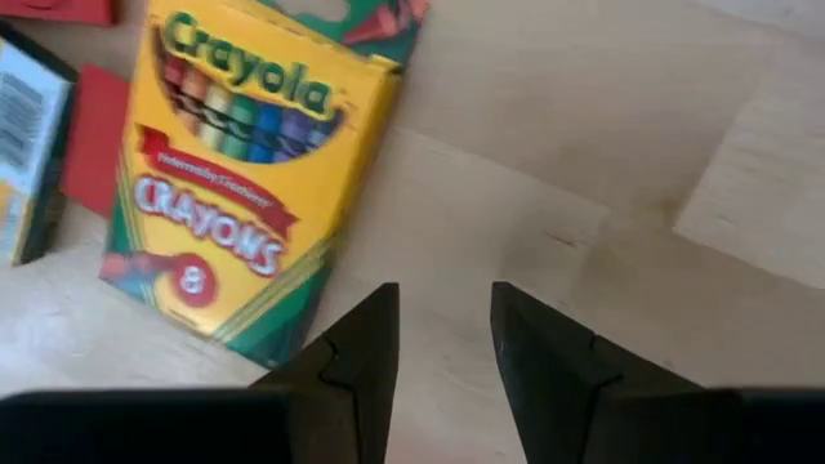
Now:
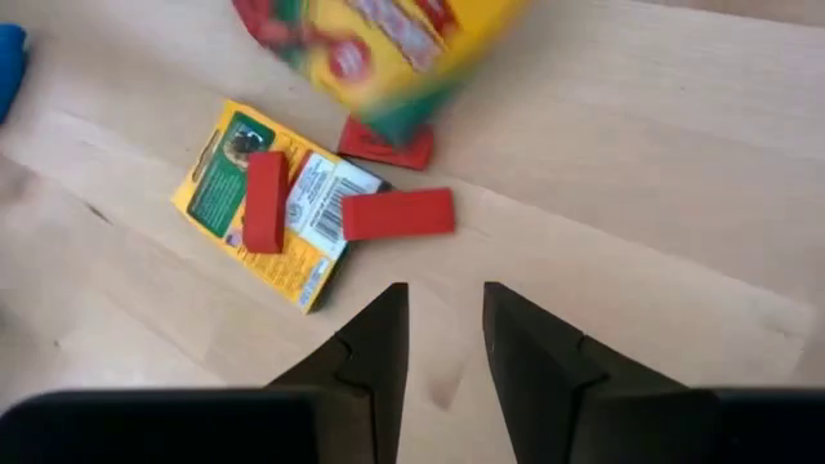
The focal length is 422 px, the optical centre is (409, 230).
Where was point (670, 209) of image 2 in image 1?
[460, 102]
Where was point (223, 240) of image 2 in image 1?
out of view
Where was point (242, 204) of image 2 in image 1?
out of view
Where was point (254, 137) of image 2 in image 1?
out of view
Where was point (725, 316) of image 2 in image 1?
[517, 248]
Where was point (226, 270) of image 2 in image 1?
out of view
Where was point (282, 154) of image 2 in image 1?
out of view
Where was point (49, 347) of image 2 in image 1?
out of view
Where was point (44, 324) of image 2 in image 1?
out of view
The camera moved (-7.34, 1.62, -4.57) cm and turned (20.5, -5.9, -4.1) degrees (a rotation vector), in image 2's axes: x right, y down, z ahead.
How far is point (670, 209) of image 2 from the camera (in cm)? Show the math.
Match in image 1: (460, 102)
Lens distortion: small
Corrected for the turn = (460, 102) rotated by (-20.5, 5.9, 4.1) degrees = (506, 261)
Disparity in x = 506 - 670 = -164 px
Pixels from centre = 506 - 409 = 97 px
Depth = (focal length * move right - pixels from centre * move ahead) / disparity = (422 * (-7.34) - 97 * (-4.57)) / (-164) = (-3097.48 - (-443.29)) / (-164) = -2654.19 / (-164) = 16.2 cm
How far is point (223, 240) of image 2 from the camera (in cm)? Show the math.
Match in image 1: out of view, so can't triangulate
Depth: about 21.7 cm
